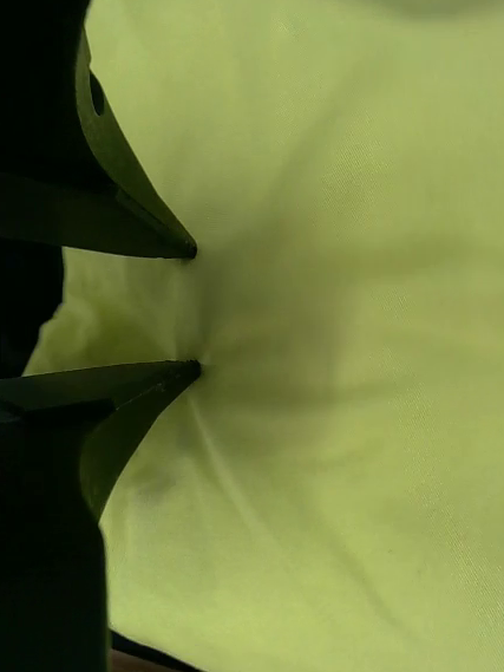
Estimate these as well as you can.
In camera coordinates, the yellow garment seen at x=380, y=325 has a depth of 12.4 cm.
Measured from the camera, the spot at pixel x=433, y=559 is 11.4 cm away.
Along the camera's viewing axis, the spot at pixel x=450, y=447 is 11.5 cm out.
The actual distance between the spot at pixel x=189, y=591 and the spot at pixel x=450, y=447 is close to 8.4 cm.
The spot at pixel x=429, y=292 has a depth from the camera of 12.1 cm.
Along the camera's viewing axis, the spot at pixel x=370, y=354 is 12.4 cm out.
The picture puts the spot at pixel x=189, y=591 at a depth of 13.6 cm.
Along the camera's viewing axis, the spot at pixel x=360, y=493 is 12.1 cm out.
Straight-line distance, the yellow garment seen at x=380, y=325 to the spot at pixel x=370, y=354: 0.8 cm.
